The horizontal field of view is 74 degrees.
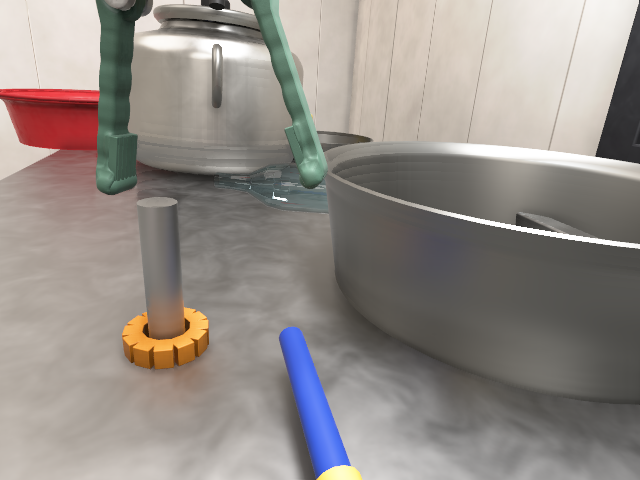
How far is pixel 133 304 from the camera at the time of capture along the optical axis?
435 millimetres

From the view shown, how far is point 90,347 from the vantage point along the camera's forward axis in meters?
0.364

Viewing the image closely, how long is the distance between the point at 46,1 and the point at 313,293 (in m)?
1.917

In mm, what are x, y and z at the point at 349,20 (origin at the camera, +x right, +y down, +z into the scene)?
(138, -1030, 1988)

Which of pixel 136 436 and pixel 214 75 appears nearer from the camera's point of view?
pixel 136 436

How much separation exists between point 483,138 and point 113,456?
3.546 ft

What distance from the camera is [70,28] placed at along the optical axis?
5.718 ft

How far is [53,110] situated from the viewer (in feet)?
3.798

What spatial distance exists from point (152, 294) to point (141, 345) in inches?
1.65

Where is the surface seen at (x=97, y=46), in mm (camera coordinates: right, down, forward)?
(-938, -816, 1787)

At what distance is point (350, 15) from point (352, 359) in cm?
198.5

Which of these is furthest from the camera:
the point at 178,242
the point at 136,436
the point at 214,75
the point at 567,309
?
the point at 214,75

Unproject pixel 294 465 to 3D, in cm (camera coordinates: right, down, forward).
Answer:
(-1.6, 14.1, 26.4)

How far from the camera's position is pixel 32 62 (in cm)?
175.3

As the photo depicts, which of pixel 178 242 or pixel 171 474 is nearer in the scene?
pixel 171 474

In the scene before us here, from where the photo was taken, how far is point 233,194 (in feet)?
2.833

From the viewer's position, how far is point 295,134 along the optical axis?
260 millimetres

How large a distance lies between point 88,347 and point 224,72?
2.166 feet

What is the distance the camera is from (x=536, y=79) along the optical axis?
36.13 inches

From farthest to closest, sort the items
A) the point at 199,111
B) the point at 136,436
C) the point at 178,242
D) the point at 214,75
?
the point at 199,111
the point at 214,75
the point at 178,242
the point at 136,436

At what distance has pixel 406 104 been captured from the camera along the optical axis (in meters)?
1.525

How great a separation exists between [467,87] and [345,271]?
919 millimetres

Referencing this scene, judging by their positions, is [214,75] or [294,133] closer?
[294,133]
